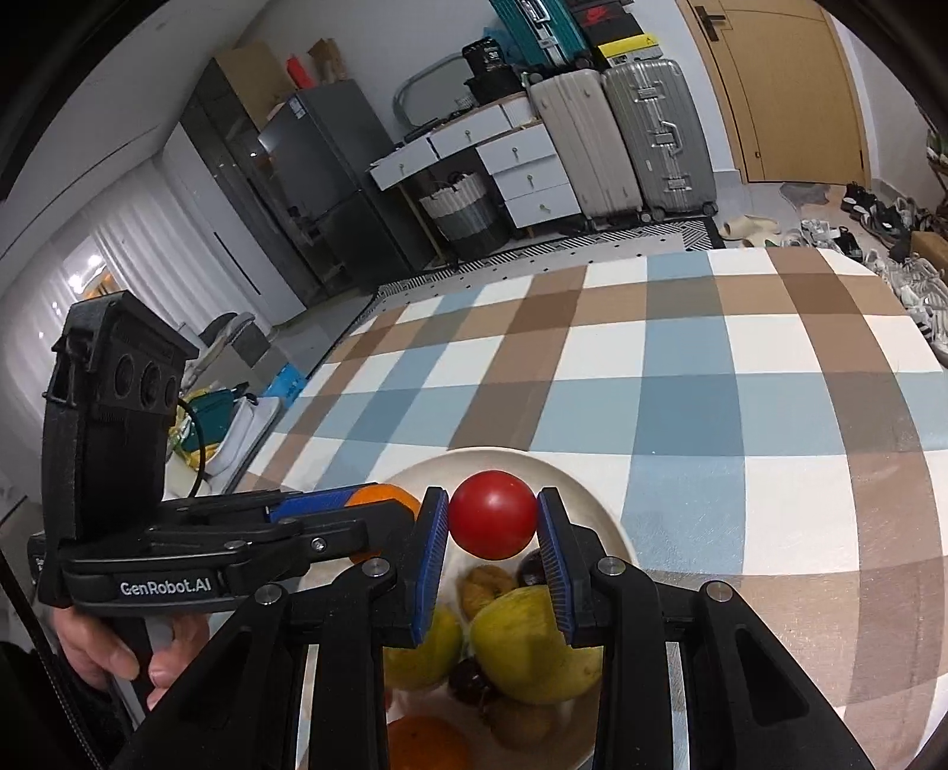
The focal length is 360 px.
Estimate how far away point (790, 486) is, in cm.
13.5
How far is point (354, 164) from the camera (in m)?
1.715
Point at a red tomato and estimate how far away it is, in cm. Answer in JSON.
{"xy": [493, 522], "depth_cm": 11.7}
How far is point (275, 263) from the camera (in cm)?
251.9
